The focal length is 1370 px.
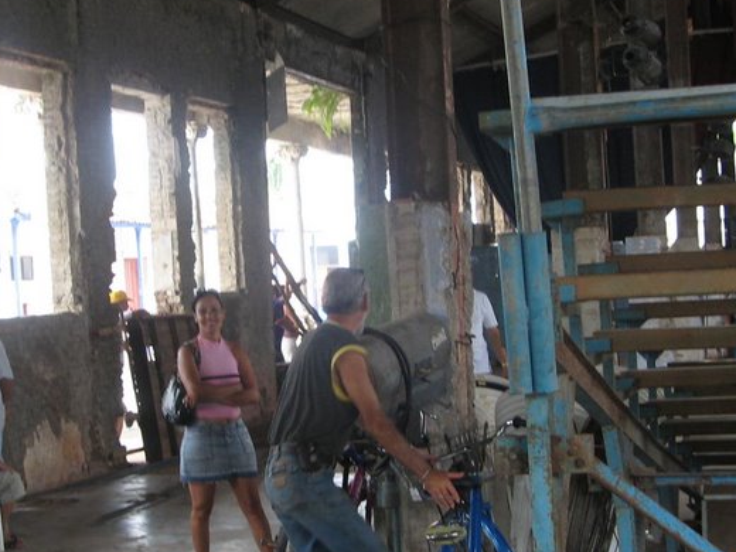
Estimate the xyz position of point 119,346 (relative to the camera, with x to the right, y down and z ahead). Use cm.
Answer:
(-229, 64, 1251)

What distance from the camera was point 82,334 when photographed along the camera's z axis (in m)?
11.9

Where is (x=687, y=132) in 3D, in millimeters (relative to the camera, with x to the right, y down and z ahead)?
(3707, -1669, 16090)

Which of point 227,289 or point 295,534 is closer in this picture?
point 295,534

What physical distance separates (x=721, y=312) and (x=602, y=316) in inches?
22.7

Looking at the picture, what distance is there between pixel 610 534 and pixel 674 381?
133 cm

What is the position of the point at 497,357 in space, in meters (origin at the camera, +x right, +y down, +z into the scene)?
(0.91, 0.58, 9.71)

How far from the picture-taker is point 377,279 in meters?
7.73

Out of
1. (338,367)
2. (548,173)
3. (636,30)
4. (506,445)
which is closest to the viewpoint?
(506,445)

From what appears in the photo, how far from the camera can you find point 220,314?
7.07 m

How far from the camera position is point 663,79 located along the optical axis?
52.4ft

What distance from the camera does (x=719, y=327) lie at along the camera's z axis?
4828 millimetres

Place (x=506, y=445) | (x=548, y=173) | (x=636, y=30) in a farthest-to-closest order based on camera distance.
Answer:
(x=548, y=173), (x=636, y=30), (x=506, y=445)

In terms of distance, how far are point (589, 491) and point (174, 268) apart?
8.73m

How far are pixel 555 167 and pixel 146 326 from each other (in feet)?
45.3

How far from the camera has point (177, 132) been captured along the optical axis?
1415 cm

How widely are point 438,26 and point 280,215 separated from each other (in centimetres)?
2965

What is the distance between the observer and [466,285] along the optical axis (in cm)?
766

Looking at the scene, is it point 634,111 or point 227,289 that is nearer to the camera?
point 634,111

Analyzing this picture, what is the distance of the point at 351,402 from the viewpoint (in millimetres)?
5116

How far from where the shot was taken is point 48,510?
10.1 m

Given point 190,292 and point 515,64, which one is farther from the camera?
point 190,292

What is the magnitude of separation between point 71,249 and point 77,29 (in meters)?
1.96
